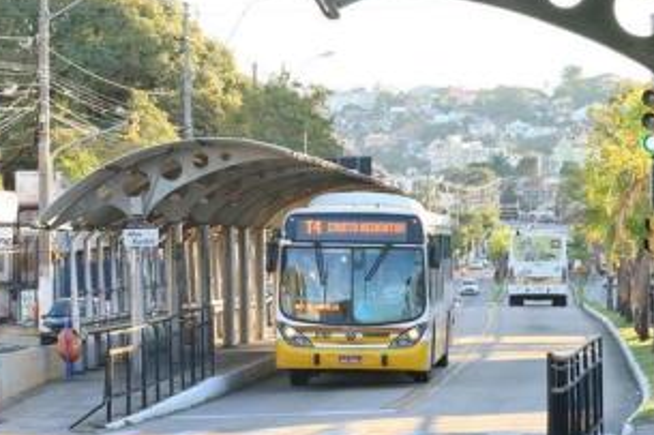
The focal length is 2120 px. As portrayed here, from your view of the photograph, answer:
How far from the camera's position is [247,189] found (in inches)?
1813

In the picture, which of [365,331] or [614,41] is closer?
[614,41]

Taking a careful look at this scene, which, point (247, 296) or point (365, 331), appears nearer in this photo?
point (365, 331)

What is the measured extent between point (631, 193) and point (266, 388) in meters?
21.2

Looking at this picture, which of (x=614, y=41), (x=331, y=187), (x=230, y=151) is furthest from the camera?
(x=331, y=187)

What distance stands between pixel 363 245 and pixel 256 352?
1074 cm

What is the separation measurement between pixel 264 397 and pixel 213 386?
44.9 inches

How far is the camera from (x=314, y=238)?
38756mm

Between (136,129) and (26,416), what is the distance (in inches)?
1746

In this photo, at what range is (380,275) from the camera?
38.5 meters

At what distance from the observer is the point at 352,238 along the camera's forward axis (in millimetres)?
38583

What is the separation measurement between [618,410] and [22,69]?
48064mm

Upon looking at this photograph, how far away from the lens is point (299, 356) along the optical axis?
38.5m

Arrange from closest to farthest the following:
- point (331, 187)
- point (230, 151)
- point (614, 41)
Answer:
point (614, 41) → point (230, 151) → point (331, 187)

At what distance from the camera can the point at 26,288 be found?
6770 cm

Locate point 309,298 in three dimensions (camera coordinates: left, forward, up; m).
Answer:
(0.31, 38.40, -1.47)

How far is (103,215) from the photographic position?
129 feet

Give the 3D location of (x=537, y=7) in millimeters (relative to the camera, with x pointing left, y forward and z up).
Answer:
(-1516, 15366, 1514)

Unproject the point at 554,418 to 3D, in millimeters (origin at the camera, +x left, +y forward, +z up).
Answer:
(-1875, 17436, -1662)

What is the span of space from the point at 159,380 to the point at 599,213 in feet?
122

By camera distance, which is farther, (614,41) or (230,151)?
(230,151)

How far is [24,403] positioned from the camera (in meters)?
35.6

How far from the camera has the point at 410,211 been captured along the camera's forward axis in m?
39.0
